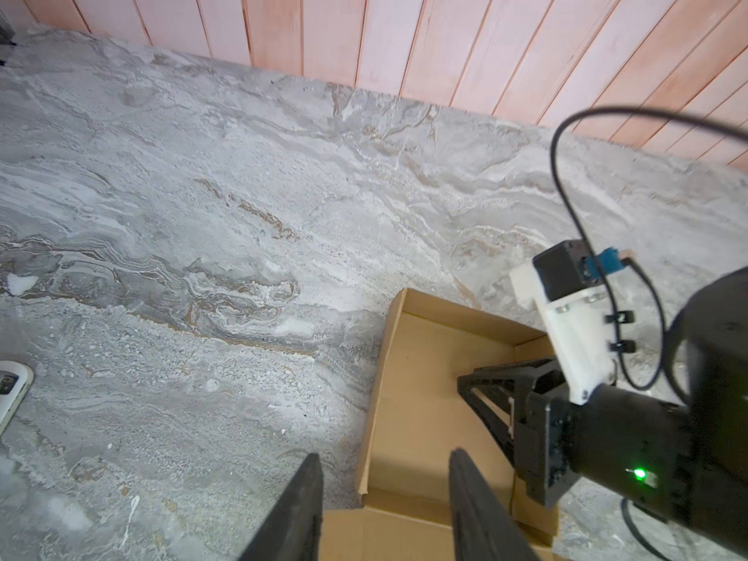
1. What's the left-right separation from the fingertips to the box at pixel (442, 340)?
Should be 5.7 cm right.
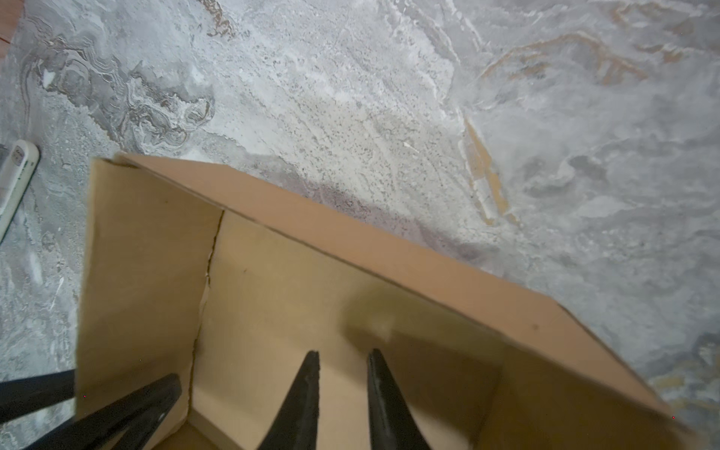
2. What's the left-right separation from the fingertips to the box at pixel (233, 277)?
Should be 6.2 cm left.
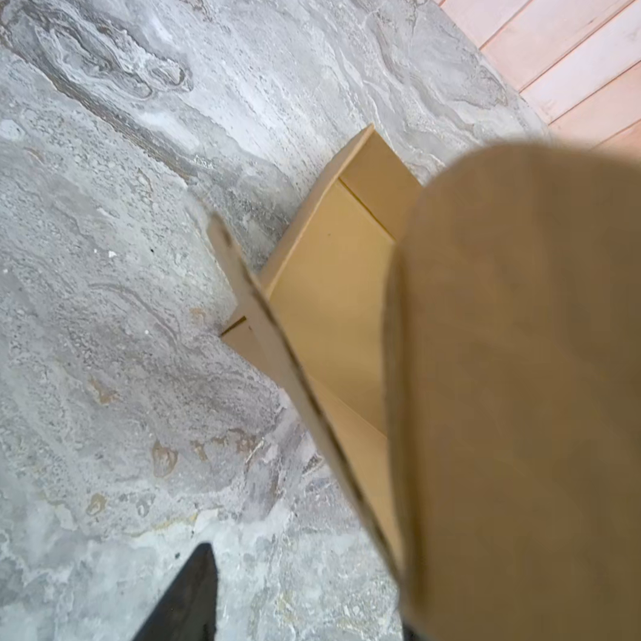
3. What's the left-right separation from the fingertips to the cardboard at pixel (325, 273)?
Should be 1.1 cm right.
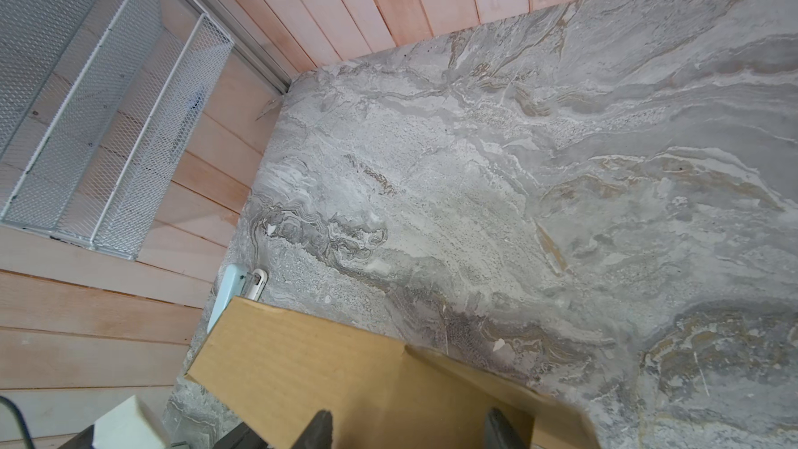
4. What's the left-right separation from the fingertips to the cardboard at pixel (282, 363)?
Should be 5.9 cm left.
